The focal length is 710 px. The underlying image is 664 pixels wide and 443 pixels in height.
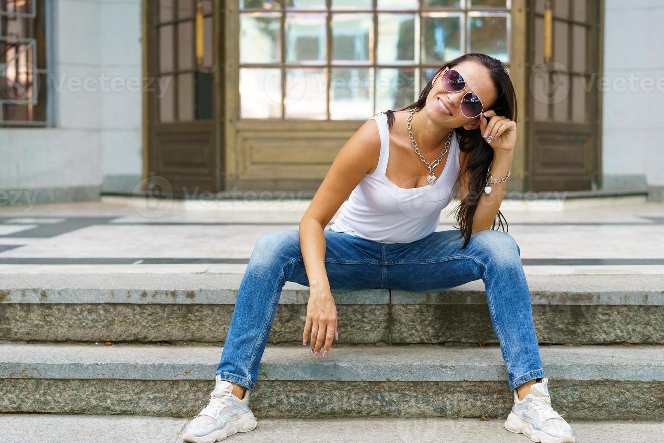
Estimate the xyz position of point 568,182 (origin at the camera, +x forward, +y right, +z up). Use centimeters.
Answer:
(629, 208, 35)

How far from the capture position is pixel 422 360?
215 cm

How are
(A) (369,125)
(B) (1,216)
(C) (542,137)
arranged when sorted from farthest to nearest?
(C) (542,137)
(B) (1,216)
(A) (369,125)

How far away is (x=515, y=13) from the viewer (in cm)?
578

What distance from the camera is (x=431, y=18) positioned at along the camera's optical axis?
577cm

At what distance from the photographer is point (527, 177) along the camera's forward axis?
5.98 metres

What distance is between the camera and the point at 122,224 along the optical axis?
4.51 metres

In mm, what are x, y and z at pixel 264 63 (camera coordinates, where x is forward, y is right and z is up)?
(5796, -550, 1295)

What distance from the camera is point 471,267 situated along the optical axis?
208 cm

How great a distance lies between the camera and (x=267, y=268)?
199 centimetres

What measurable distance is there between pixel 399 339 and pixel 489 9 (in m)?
4.18

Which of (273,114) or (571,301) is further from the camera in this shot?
(273,114)

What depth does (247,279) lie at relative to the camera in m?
1.99

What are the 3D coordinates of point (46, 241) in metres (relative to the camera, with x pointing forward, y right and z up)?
(3.66, -1.48, -0.10)

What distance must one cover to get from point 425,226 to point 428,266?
0.12 m

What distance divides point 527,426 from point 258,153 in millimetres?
4303

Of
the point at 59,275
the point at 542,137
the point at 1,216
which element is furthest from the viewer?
the point at 542,137

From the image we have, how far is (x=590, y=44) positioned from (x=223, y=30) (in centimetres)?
328

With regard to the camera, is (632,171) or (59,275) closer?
(59,275)

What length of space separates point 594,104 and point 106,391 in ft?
18.3

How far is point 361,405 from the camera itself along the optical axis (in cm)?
212

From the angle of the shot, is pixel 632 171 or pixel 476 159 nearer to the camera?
pixel 476 159

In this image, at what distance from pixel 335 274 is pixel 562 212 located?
3.90 meters
